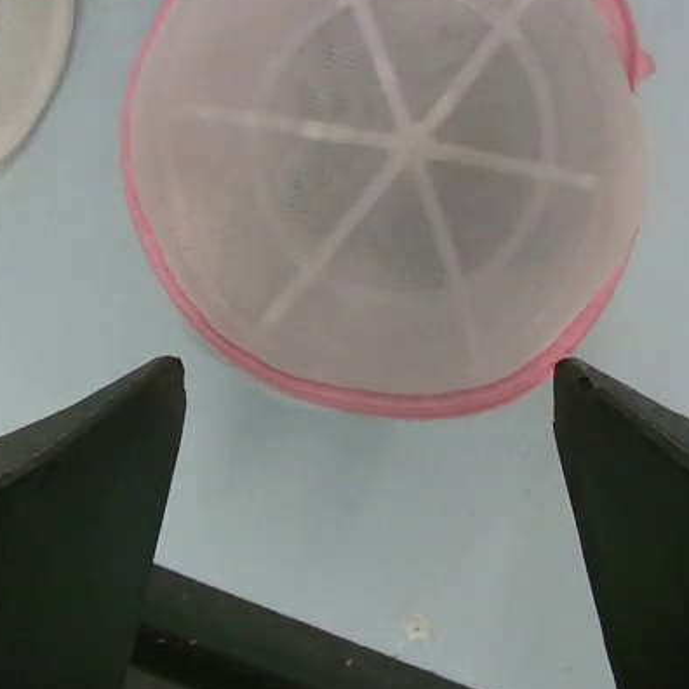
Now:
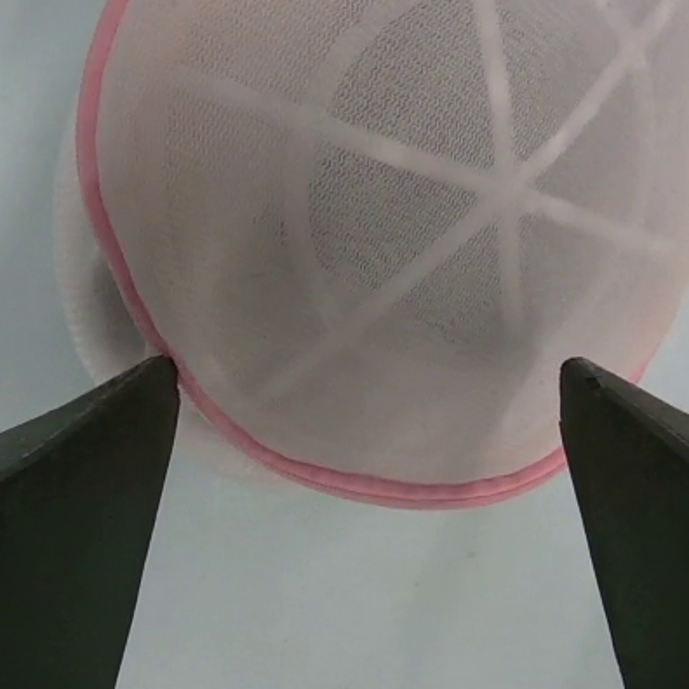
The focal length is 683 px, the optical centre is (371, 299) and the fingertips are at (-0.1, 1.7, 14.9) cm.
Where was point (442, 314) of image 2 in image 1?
[386, 245]
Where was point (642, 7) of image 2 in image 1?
out of view
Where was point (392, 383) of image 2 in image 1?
[361, 309]
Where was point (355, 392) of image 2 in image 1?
[337, 316]
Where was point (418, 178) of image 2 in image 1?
[341, 146]
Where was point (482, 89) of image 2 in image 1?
[375, 76]
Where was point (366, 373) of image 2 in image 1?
[338, 300]
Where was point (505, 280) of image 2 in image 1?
[428, 212]
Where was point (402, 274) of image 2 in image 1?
[346, 217]
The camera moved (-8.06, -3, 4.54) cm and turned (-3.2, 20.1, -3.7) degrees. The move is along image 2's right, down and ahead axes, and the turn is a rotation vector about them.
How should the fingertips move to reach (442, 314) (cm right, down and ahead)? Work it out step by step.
In image 1: (386, 245)
Lens distortion: small
Without the rotation = (386, 245) rotated by (3.2, -20.1, 3.7) degrees = (142, 195)
Shift in x = 142 - 442 = -300 px
Pixels from centre = 142 - 371 = -229 px
Depth = (focal length * move right - pixels from centre * move ahead) / shift = (683 * (-8.06) - (-229) * 4.54) / (-300) = (-5504.98 - (-1039.66)) / (-300) = -4465.32 / (-300) = 14.9 cm
Right of the camera = (x - centre x) * depth / focal length = (442 - 371) * 14.9 / 683 = 1.5 cm
Down from the camera = (y - centre y) * depth / focal length = (314 - 299) * 14.9 / 683 = 0.3 cm
Offset = (right, down, depth) - fingertips = (1.5, 0.3, 14.9) - (-0.1, 1.7, 14.9) = (1.6, -1.4, 0.0) cm
Would closing now pinch that exact spot? maybe
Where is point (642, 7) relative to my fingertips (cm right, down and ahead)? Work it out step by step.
In image 1: out of view, so can't triangulate
Depth ≈ 14.6 cm
Right of the camera = (x - centre x) * depth / focal length = (642 - 371) * 14.6 / 683 = 5.8 cm
Down from the camera = (y - centre y) * depth / focal length = (7 - 299) * 14.6 / 683 = -6.2 cm
Offset = (right, down, depth) - fingertips = (5.8, -6.2, 14.6) - (-0.1, 1.7, 14.9) = (5.9, -7.9, -0.3) cm
Would closing now pinch that exact spot? no
